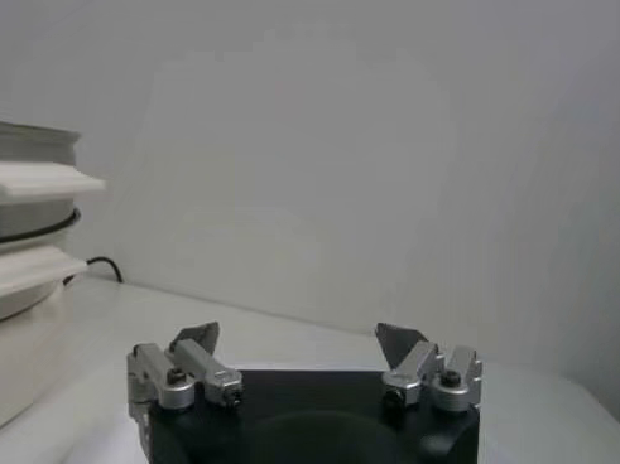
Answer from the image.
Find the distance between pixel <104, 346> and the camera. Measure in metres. The depth is 0.431 metres.
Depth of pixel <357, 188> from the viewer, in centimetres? 53.5 centimetres from the camera.
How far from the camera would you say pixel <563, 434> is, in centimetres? I'd estimate 40.8 centimetres.
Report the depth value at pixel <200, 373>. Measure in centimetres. Estimated at 15.3 centimetres.
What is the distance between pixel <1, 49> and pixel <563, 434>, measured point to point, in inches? Looks like 35.0 inches.
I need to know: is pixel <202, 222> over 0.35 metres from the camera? yes
